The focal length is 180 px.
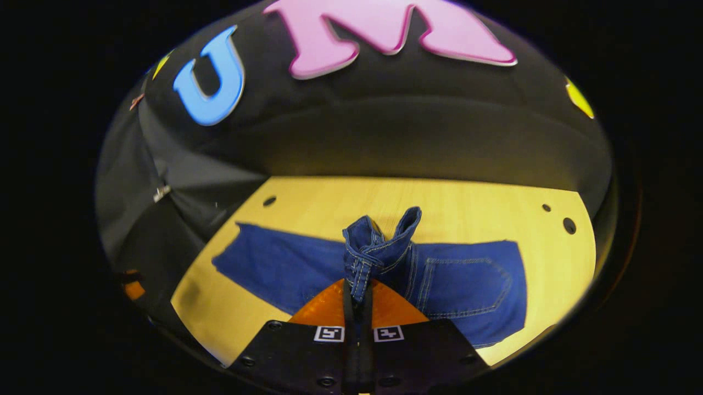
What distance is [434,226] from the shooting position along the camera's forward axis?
37.5 centimetres

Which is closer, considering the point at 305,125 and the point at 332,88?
the point at 332,88

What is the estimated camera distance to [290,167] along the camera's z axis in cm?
51.5

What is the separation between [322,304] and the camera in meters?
0.099

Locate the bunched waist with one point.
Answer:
[379,249]

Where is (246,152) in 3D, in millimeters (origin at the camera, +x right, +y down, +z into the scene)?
(-339, -180, 467)

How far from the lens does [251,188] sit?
641mm

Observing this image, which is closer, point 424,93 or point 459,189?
point 424,93

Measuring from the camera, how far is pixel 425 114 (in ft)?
0.841

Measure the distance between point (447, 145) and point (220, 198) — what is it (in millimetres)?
881

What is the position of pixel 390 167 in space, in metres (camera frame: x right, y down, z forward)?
(0.095, -0.098, 0.421)

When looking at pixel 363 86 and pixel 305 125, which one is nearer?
pixel 363 86

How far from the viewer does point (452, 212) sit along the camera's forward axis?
387 millimetres

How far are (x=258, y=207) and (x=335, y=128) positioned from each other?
1.323ft

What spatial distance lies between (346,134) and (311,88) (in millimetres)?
136

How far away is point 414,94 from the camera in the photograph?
22.7 cm

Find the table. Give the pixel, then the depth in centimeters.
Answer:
[439, 197], 42.2 centimeters

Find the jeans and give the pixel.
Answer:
[467,280]

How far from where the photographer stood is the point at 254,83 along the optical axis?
24.5 centimetres

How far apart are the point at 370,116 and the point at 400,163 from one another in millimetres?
155
